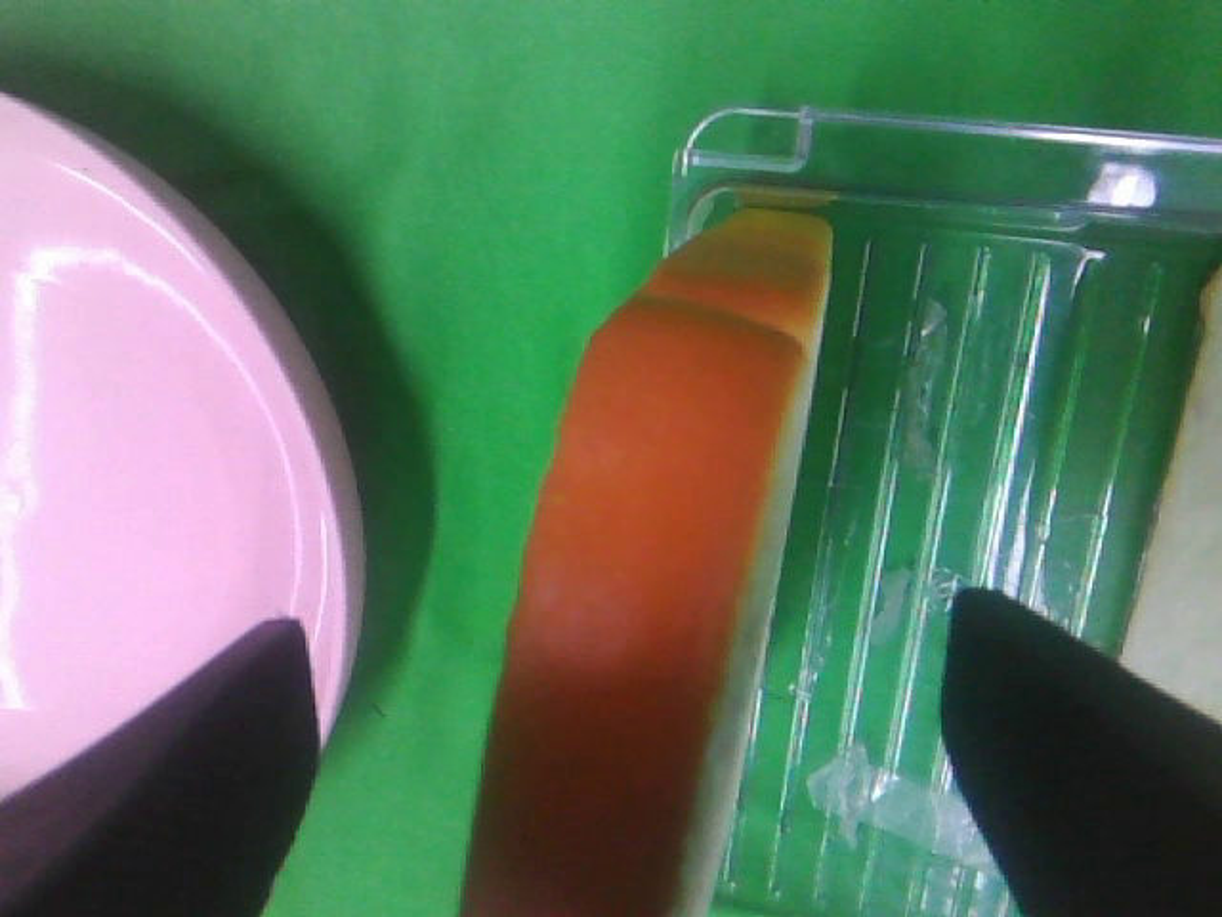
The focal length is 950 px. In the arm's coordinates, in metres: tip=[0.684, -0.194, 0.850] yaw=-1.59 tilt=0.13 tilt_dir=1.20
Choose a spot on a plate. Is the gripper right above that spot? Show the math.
Plate: pixel (180, 511)
Spot straight below the gripper: (612, 673)
Error right in the image ~ -0.115 m
Error up in the image ~ -0.027 m (measured in the arm's xy plane; from this camera angle, the point appears above the landing spot)
Image right, in the arm's axes = (cos(yaw), sin(yaw)) = (cos(-1.59), sin(-1.59)) = (-0.019, -1.000)
Image up, in the arm's axes = (-sin(yaw), cos(yaw)) = (1.000, -0.019)
Move = error right * image right + error up * image up = -0.115 * (-0.019, -1.000) + (-0.027) * (1.000, -0.019) = (-0.025, 0.116) m
Target = tip + move = (0.684, -0.194) + (-0.025, 0.116) = (0.659, -0.078) m
Distance to move = sqrt((-0.025)**2 + 0.116**2) = 0.119 m
Lined up (within 0.02 m)? 0.119 >= 0.02, so no
